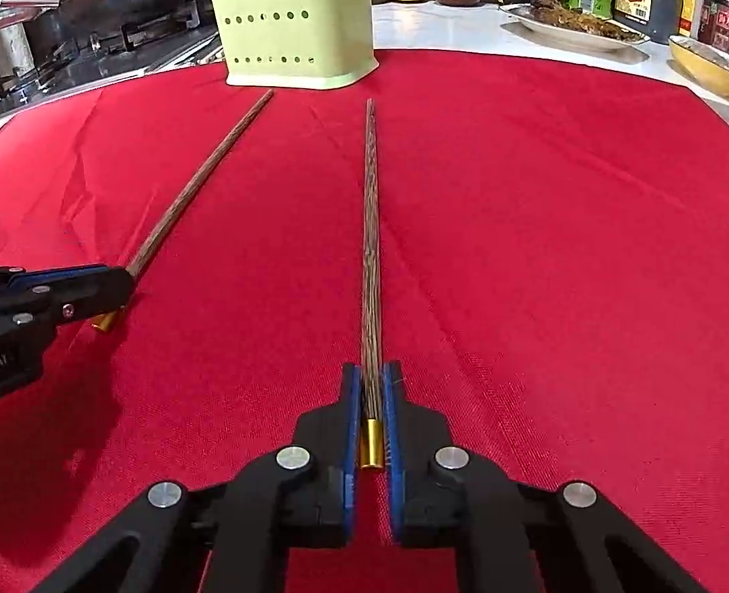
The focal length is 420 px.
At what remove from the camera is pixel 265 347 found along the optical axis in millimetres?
149

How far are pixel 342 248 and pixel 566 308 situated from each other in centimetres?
9.8

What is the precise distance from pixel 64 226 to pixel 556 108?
14.25 inches

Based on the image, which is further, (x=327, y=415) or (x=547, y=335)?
(x=547, y=335)

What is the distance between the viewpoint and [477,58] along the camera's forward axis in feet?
1.138

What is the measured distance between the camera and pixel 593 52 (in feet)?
1.291

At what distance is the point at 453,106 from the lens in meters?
0.273

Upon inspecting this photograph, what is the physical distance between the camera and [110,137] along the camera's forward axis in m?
0.304

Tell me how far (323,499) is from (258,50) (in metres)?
0.360

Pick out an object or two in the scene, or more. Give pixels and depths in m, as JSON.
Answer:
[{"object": "red tabletop", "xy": [566, 231], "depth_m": 0.177}]

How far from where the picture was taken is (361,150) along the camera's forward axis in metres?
0.236

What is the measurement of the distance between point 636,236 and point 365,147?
0.530ft

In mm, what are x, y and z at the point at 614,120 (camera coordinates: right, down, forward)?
(192, -132, 254)

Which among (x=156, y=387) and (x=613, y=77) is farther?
(x=613, y=77)

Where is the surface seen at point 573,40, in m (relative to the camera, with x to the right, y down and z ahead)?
(0.259, -0.312, 0.391)

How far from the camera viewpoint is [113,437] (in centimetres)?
12.5

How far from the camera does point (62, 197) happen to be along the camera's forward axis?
9.59 inches

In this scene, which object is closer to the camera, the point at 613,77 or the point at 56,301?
the point at 56,301
